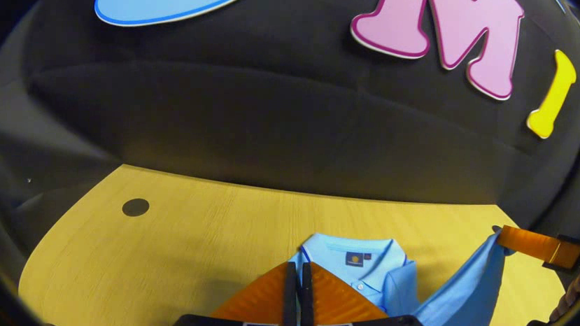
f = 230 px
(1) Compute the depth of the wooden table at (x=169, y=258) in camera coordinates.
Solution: 25.6 centimeters
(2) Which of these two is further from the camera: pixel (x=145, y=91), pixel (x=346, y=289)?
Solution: pixel (x=145, y=91)
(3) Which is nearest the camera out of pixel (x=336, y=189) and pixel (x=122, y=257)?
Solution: pixel (x=122, y=257)
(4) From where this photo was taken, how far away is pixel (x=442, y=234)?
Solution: 36.0 centimeters
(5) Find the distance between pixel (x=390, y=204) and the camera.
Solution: 45.1 centimeters
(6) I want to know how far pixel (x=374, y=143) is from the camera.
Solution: 35.0 centimeters
